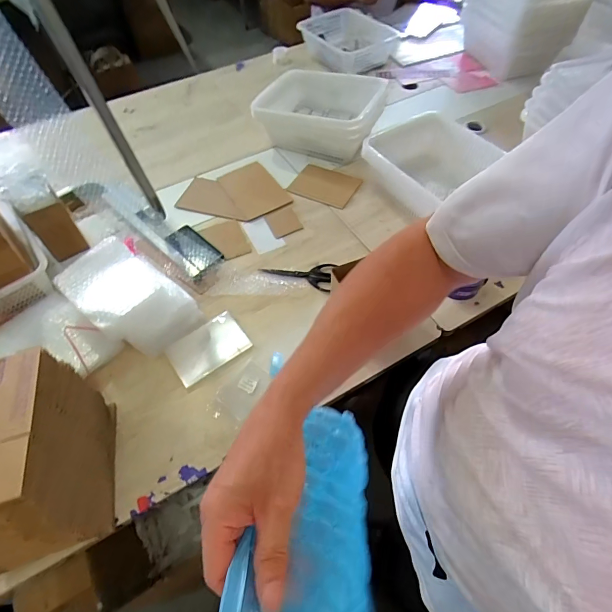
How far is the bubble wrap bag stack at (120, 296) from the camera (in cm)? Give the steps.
Opposite edges: (78, 258), (180, 338)
Actual size ≈ 27.7 cm
Size in pixels = √((180 - 78)² + (338 - 258)²) = 130 px
Focal length ≈ 370 px
Depth = focal length · actual size / size in pixels = 370 · 27.7 / 130 = 78.8 cm
